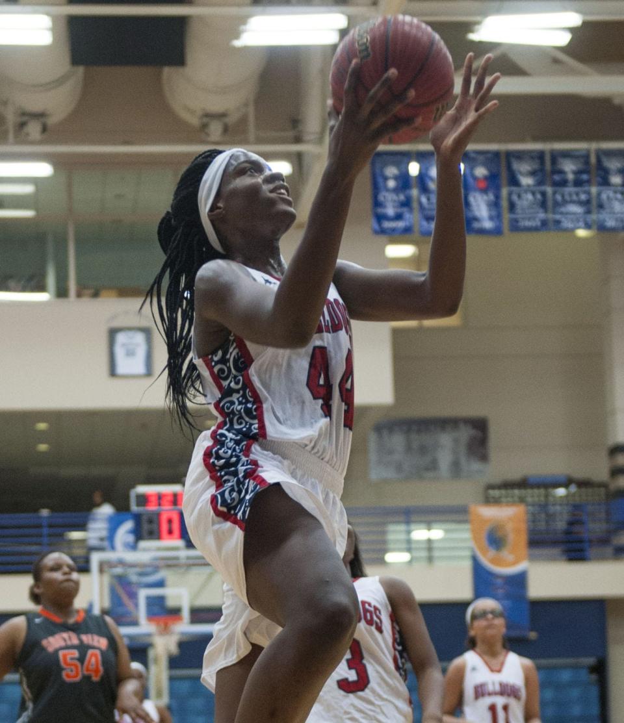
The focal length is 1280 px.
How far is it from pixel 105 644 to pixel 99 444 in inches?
623

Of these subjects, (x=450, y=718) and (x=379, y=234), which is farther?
(x=379, y=234)

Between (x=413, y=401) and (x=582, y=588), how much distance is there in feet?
18.9

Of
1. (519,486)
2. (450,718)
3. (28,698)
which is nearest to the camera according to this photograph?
(28,698)

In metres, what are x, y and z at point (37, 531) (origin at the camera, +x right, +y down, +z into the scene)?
(-3.74, 2.31, 17.38)

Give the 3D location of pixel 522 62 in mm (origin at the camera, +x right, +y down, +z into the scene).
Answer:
(2735, -3876, 16562)

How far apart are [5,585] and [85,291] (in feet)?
13.8

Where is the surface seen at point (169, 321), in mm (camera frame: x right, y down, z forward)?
(-416, -116, 3725)

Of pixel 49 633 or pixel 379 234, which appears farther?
pixel 379 234

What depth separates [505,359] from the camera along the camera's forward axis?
22.6 meters

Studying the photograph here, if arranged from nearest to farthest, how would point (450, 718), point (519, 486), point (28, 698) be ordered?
point (28, 698) < point (450, 718) < point (519, 486)

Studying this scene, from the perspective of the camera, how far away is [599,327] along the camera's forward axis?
22609 mm

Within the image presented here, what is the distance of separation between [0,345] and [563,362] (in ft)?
32.8

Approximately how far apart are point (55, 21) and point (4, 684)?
8328 mm

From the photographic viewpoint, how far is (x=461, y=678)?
8.40 meters

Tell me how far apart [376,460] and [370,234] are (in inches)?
209

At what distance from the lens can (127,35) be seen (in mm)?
15281

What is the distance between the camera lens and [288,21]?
1320 centimetres

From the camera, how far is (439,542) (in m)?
22.0

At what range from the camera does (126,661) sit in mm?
6492

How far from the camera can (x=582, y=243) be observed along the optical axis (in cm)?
2295

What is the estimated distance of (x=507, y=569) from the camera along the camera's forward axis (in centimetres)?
1667

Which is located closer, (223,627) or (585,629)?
(223,627)
